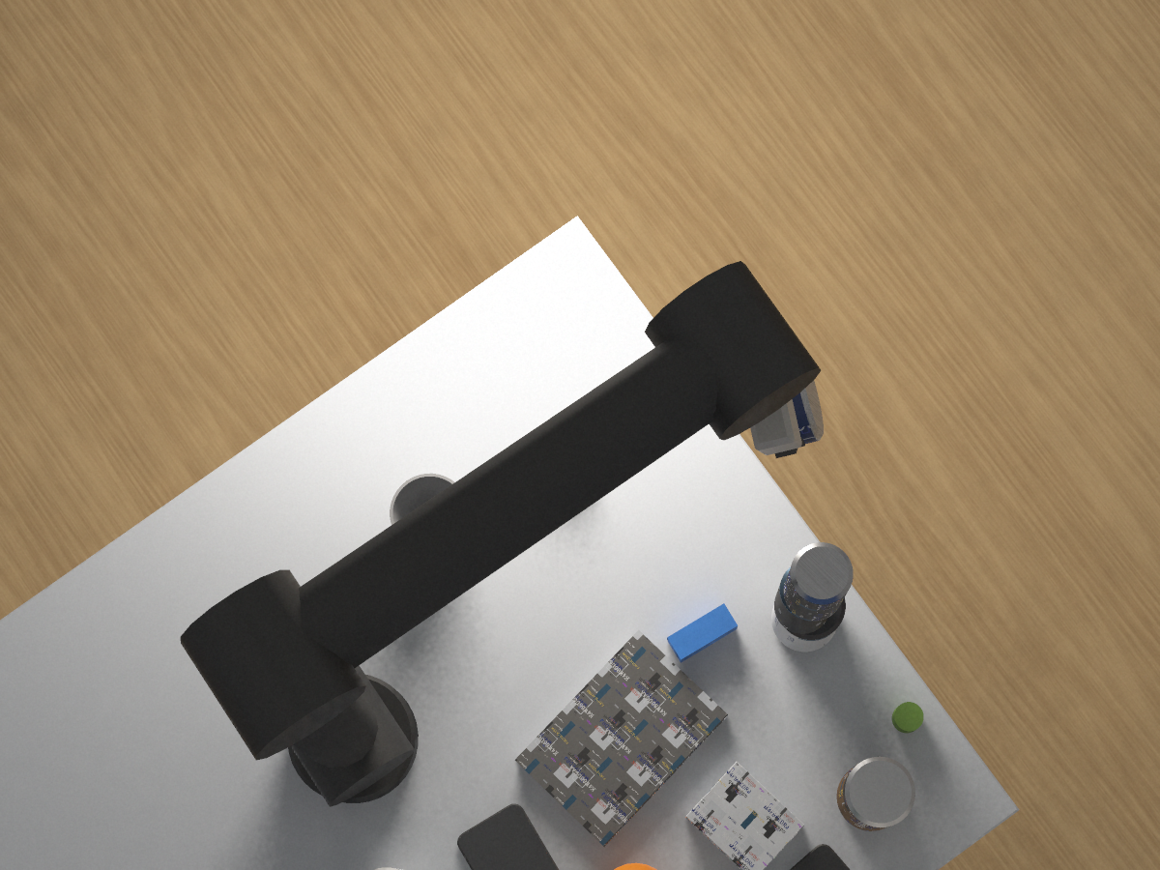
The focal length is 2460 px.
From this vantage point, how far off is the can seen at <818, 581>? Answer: Around 6.8 feet.
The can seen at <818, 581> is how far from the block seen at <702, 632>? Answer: About 1.2 feet apart.
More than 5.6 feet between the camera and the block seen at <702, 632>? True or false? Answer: True.
